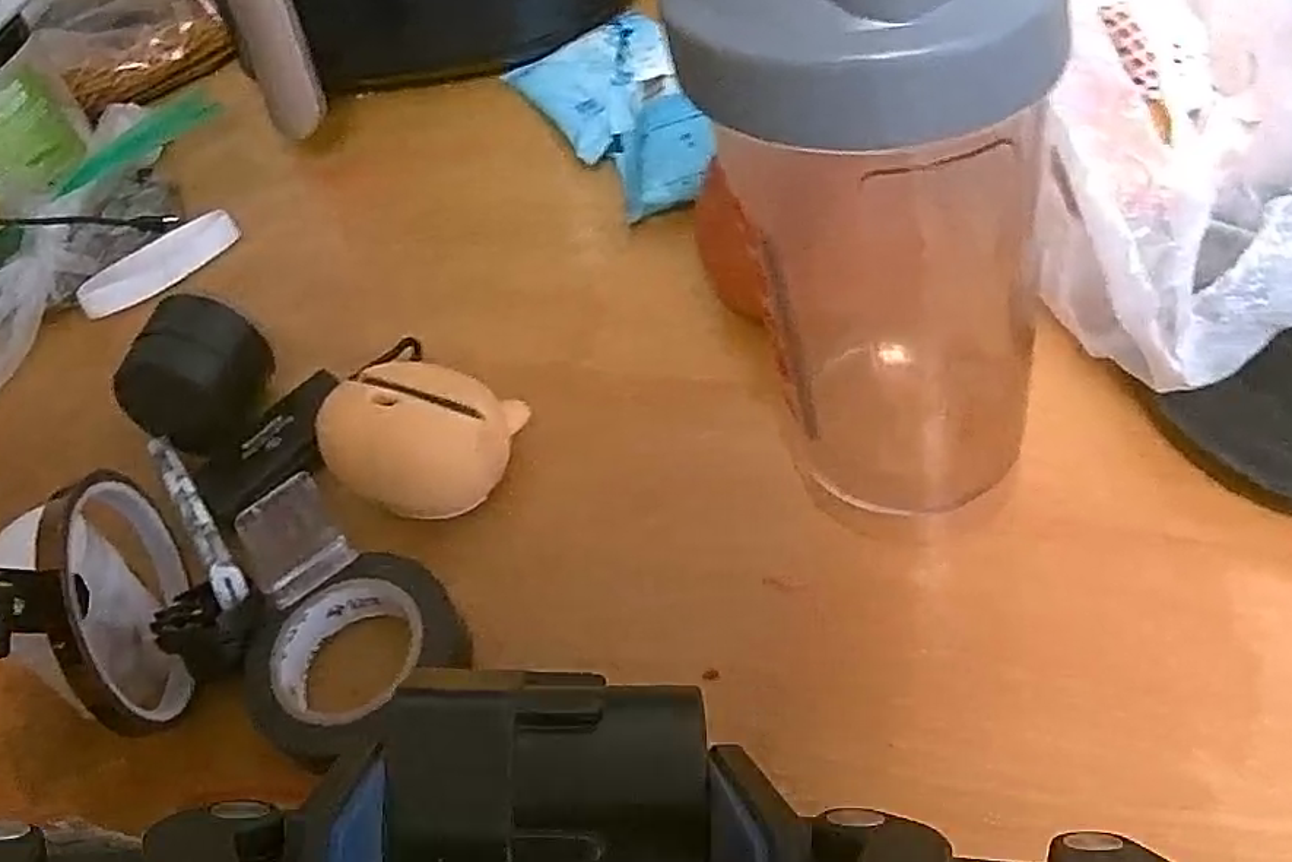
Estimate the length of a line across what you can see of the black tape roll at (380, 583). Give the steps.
True size ≈ 7.3 cm
Edge pixels: (259, 729), (441, 587)
Apparent size = √((441 − 259)² + (729 − 587)²) = 231 px
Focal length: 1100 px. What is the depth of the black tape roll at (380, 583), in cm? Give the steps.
Depth = focal length × true size / apparent size = 1100 × 7.3 / 231 = 34.8 cm
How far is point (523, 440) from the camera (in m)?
0.394
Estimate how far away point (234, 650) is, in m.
0.352
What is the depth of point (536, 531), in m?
0.367
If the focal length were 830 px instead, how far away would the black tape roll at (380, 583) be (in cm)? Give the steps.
Depth = focal length × true size / apparent size = 830 × 7.3 / 231 = 26.2 cm
